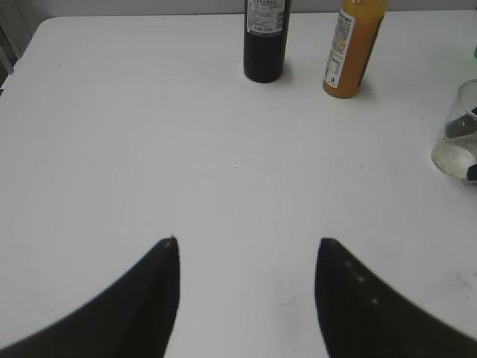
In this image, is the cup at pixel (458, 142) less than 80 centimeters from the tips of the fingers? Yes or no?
Yes.

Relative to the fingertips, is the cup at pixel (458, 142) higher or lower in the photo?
Higher.

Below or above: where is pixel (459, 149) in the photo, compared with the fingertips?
Above.

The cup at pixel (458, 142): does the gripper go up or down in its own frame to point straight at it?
Down.

